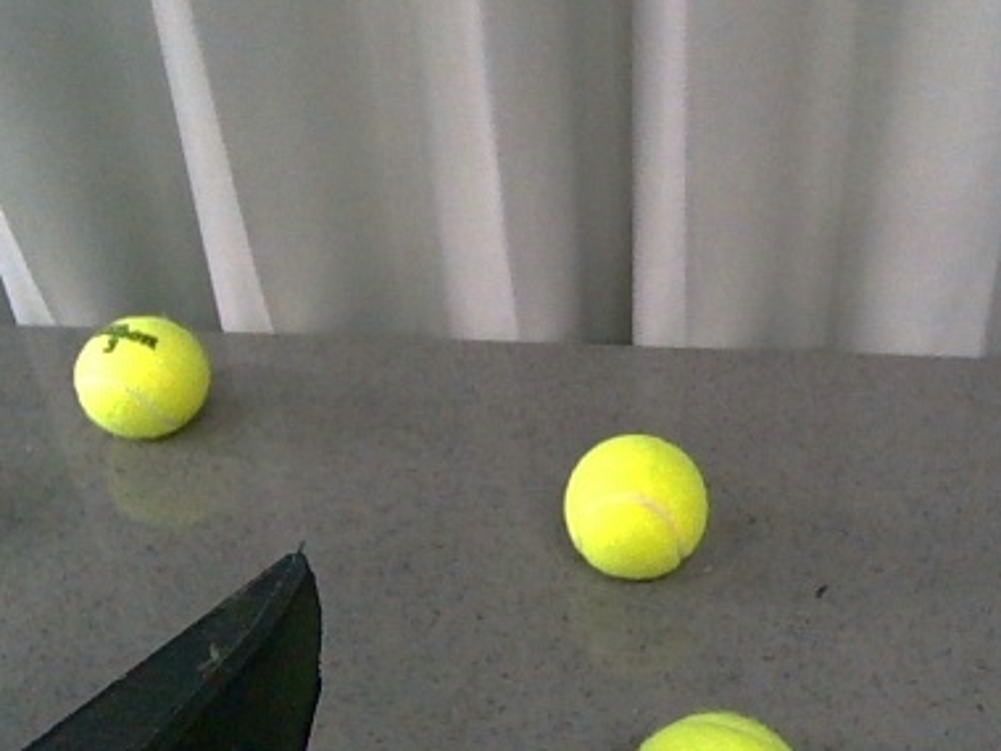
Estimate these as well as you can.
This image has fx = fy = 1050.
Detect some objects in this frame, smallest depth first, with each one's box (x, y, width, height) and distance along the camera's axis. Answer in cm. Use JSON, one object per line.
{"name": "yellow tennis ball", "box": [564, 435, 145, 145], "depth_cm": 46.7}
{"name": "yellow tennis ball", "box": [74, 316, 137, 124], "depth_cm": 56.3}

